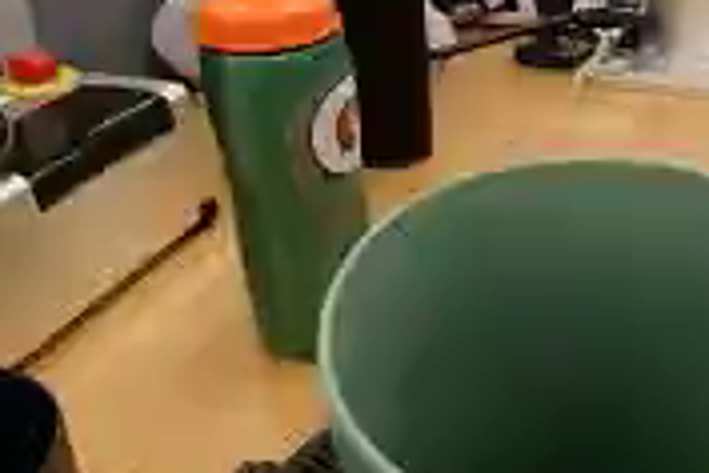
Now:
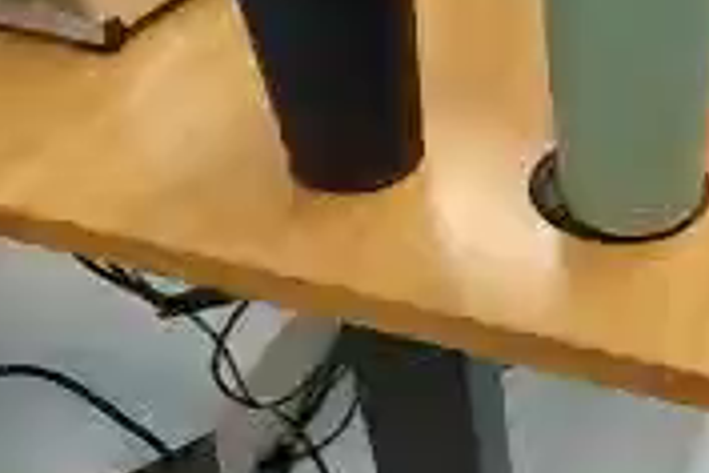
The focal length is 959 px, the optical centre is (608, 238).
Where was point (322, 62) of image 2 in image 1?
out of view
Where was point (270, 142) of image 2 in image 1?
out of view
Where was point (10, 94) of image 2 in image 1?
out of view
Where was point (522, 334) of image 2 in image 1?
out of view
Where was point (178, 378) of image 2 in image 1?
out of view
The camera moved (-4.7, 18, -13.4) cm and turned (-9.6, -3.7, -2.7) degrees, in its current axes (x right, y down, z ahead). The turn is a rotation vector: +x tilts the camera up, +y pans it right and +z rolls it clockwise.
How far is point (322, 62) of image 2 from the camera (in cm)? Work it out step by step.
Same point in image 1: out of view, so can't triangulate
Depth ≈ 42.6 cm
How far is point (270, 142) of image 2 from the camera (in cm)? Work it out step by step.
Same point in image 1: out of view, so can't triangulate
Depth ≈ 51.4 cm
